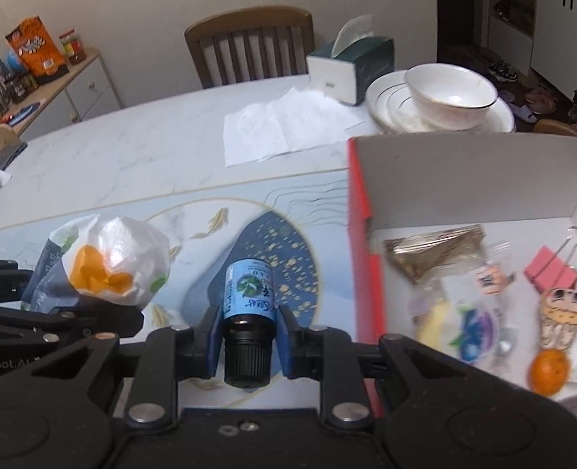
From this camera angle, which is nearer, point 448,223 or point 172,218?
point 448,223

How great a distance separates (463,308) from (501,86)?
249.9 cm

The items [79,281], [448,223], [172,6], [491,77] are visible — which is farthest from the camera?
[491,77]

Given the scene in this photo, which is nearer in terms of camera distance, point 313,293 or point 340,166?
point 313,293

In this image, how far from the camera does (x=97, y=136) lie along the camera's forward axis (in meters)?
0.573

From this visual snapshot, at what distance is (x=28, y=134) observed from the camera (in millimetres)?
685

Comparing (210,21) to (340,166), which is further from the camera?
(210,21)

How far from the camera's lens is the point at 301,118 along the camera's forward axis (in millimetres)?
484

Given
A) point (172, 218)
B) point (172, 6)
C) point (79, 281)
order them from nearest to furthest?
point (79, 281) → point (172, 218) → point (172, 6)

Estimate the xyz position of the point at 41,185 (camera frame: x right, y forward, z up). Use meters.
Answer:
(-0.433, 0.494, 0.087)

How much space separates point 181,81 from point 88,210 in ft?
3.154

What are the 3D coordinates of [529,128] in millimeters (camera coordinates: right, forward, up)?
(1450, 1612, 609)

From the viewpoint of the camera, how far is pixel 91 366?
0.218ft

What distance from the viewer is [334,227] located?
1.137ft

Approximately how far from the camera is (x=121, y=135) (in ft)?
1.812

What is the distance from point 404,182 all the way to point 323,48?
319 mm

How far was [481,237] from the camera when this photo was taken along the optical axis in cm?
27.8

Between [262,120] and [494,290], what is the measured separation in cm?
40.5

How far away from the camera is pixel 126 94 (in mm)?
1207

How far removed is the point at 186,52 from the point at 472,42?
2666 millimetres

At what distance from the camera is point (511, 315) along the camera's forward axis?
25.1cm

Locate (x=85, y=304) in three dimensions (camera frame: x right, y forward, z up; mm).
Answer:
(-98, 144, -34)

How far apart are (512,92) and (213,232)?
8.031 ft
